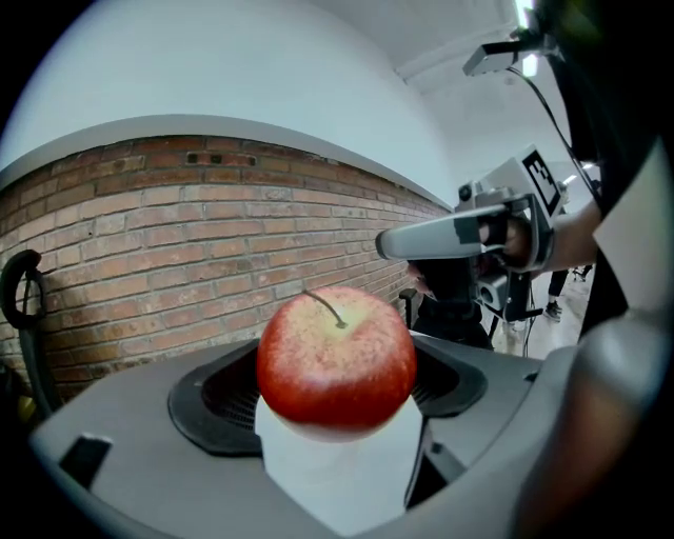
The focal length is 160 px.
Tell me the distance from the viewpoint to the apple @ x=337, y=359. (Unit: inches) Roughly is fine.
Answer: 2 in
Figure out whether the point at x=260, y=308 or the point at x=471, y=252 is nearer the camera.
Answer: the point at x=471, y=252
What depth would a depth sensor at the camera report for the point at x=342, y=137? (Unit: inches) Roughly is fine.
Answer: 20 in
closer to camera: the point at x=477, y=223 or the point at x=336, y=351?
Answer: the point at x=336, y=351
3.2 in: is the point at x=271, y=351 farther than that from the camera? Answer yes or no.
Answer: no
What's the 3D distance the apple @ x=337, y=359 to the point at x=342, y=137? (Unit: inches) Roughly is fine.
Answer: 27 in
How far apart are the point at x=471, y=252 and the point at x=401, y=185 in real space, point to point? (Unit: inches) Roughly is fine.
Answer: 43 in
